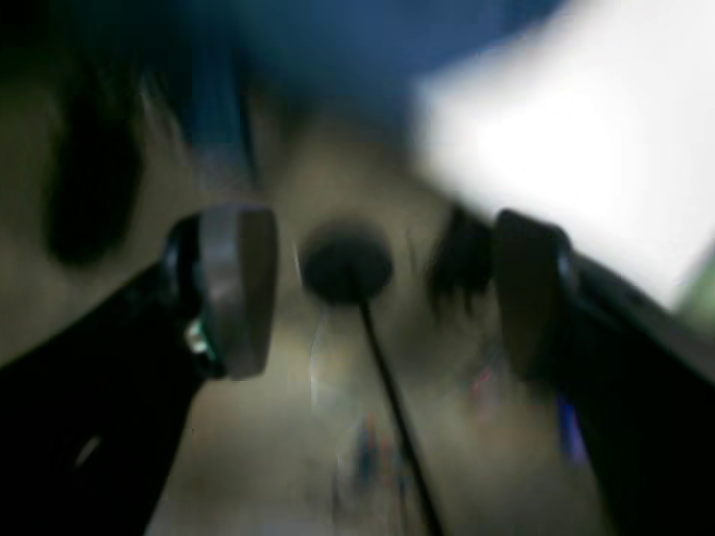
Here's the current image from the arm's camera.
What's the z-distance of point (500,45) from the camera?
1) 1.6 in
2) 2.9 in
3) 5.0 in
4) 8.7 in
3) 5.0 in
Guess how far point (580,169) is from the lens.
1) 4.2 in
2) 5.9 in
2) 5.9 in
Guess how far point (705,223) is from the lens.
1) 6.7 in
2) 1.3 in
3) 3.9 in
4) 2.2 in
1) 6.7 in
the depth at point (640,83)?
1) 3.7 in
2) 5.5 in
2) 5.5 in
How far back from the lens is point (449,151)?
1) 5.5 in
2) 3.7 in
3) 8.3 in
1) 5.5 in
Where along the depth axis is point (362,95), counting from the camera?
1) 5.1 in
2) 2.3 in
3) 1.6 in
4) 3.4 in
1) 5.1 in
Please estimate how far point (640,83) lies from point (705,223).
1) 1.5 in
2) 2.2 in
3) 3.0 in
3) 3.0 in
